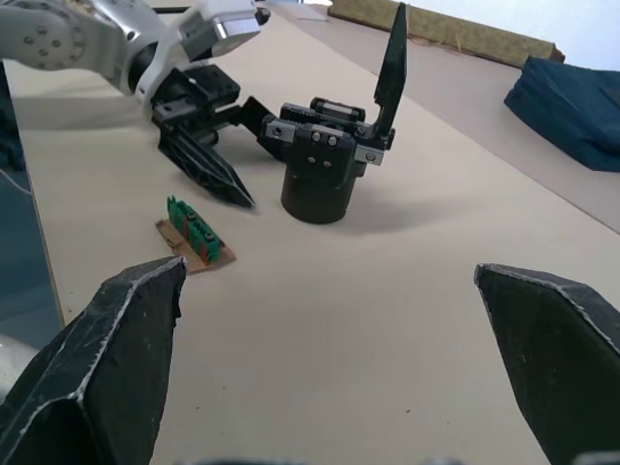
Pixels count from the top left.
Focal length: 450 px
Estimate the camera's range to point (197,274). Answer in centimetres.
About 24.0 centimetres.
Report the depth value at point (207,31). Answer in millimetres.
About 277 millimetres.
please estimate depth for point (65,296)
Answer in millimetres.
About 216 millimetres.
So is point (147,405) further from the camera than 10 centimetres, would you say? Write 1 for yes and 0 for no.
0
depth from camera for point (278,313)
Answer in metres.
About 0.227 metres.
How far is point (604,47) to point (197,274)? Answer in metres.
About 0.876 metres.
